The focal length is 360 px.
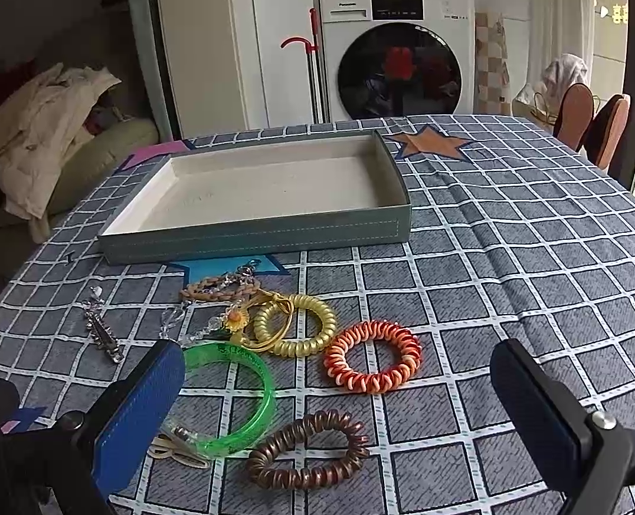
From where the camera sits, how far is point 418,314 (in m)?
0.24

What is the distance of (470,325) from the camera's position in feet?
0.74

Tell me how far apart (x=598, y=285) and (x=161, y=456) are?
13.21 inches

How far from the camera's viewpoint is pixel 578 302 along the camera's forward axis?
22.2 cm

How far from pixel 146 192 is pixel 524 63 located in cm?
165.4

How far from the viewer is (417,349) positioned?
0.676ft

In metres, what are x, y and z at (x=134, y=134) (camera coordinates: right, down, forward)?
(-0.630, -0.413, 1.079)

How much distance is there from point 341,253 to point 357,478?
0.19m

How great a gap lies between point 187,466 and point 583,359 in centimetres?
24.9

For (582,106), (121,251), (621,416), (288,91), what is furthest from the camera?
(288,91)

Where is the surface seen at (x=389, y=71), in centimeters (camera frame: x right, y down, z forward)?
(27.9, -73.3, 127.4)

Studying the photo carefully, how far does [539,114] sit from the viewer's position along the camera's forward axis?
3.097ft

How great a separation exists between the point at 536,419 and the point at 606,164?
117.0cm

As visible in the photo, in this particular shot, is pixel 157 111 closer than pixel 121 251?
No

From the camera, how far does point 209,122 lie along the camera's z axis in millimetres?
1195

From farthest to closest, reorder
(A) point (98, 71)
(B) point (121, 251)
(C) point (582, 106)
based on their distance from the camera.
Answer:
(A) point (98, 71), (C) point (582, 106), (B) point (121, 251)

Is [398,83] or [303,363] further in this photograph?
[398,83]

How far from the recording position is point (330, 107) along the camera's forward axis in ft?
4.48

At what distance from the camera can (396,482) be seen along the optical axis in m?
0.15

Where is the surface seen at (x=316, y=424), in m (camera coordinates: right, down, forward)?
(-0.001, 0.084, 0.168)

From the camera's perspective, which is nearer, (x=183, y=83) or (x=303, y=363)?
(x=303, y=363)

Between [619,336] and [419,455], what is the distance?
17.0 centimetres

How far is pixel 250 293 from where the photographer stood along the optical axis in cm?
26.1
